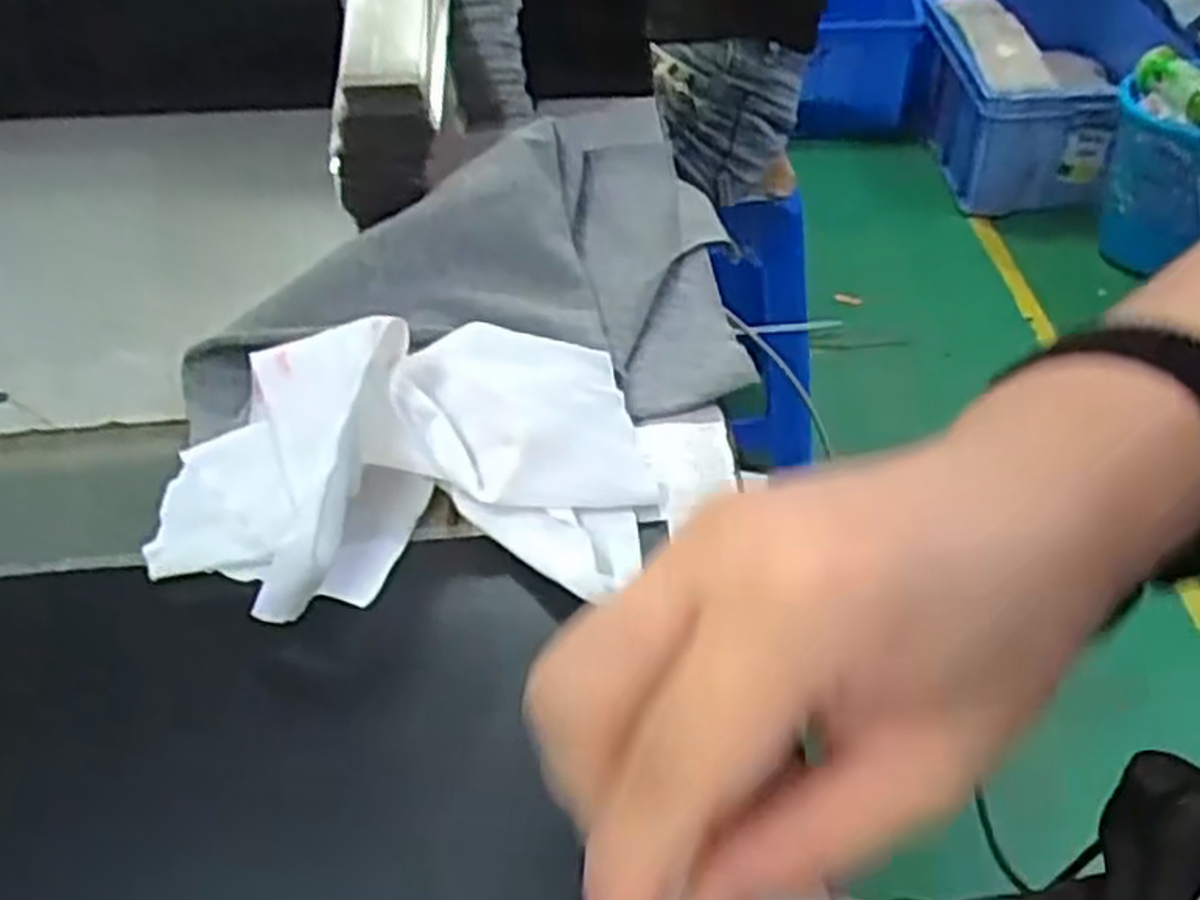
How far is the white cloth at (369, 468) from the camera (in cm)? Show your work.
Edge pixels: (158, 521), (657, 481)
Real size ≈ 13.8 cm
Size in pixels = √((657 - 158)² + (521 - 481)²) = 501 px
Focal length ≈ 1020 px
Distance = focal length × real size / size in pixels = 1020 × 13.8 / 501 = 28.1 cm
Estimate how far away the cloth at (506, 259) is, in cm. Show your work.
Edge pixels: (183, 394), (755, 364)
Real size ≈ 20.7 cm
Size in pixels = √((755 - 183)² + (394 - 364)²) = 573 px
Distance = focal length × real size / size in pixels = 1020 × 20.7 / 573 = 36.8 cm
